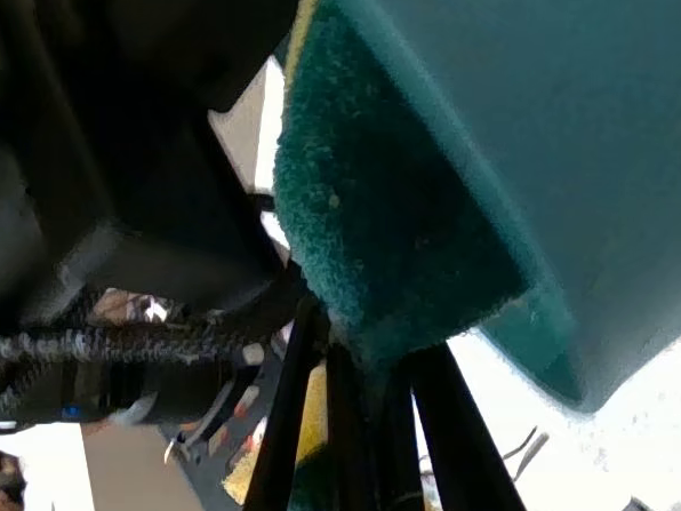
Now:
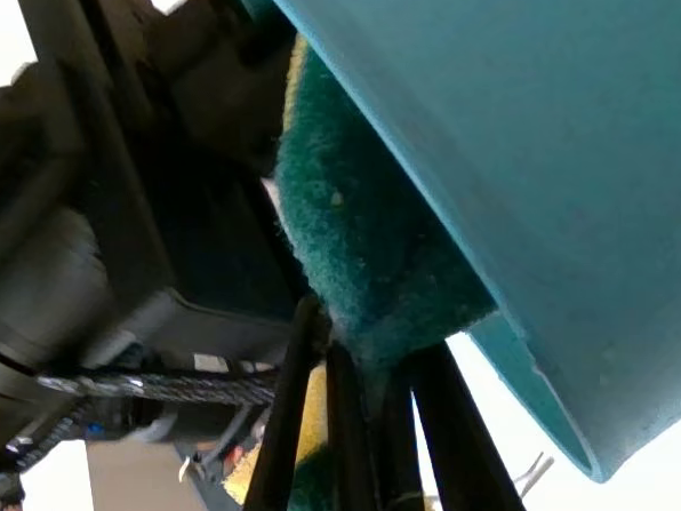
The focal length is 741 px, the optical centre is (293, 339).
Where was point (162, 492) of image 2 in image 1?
[162, 477]
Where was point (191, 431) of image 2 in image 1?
[173, 411]
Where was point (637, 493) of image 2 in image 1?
[613, 454]
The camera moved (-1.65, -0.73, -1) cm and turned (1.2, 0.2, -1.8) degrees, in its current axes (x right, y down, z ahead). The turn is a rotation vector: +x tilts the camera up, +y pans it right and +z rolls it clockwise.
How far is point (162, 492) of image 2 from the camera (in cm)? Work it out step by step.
In image 1: (162, 477)
Lens distortion: small
With the camera's turn undone = (162, 477) rotated by (-1.2, -0.2, 1.8) degrees = (154, 489)
Parallax in x = 154 - 162 = -8 px, too small to triangulate
Depth by eye ~ 171.0 cm
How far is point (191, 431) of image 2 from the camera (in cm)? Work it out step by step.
In image 1: (173, 411)
Lens distortion: small
With the camera's turn undone = (173, 411) rotated by (-1.2, -0.2, 1.8) degrees = (168, 423)
Parallax in x = 168 - 191 = -23 px
Pixels from centre = 168 - 293 = -125 px
Depth = (focal length * move right - pixels from centre * move ahead) / parallax = (741 * (-1.65) - (-125) * (-1)) / (-23) = (-1222.65 - 125) / (-23) = -1347.65 / (-23) = 58.6 cm
